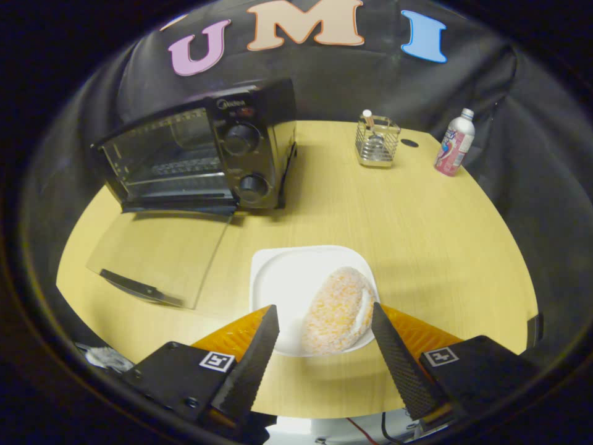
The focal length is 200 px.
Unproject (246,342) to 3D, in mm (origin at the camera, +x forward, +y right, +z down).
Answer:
(89, -30, 73)

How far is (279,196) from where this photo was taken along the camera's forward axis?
29.3cm

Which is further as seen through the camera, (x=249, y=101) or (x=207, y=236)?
(x=207, y=236)

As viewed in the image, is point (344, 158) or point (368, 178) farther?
point (344, 158)

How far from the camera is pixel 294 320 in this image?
0.647 ft

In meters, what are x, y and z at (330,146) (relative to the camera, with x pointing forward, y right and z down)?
(0.458, 0.078, -0.215)

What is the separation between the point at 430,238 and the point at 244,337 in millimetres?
292

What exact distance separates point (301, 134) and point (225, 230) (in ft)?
1.270

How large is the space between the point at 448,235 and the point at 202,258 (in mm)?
378

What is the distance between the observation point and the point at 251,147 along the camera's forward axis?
0.648ft

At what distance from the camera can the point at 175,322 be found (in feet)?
0.639

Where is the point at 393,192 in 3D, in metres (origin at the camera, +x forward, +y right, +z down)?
(0.332, 0.172, -0.064)

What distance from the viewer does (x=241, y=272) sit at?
244 mm

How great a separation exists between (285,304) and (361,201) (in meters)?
0.218

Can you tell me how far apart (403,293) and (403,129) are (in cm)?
65.0

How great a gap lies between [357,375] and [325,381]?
0.035m

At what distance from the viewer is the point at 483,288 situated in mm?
189

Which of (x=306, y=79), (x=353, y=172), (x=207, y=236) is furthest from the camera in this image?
(x=306, y=79)

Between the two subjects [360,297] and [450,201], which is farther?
[450,201]

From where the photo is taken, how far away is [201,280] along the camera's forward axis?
237 mm

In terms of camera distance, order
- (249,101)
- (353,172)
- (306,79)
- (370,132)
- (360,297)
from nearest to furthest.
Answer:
1. (249,101)
2. (360,297)
3. (370,132)
4. (353,172)
5. (306,79)

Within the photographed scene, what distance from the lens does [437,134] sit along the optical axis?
1.812ft

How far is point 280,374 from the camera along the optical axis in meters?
0.158
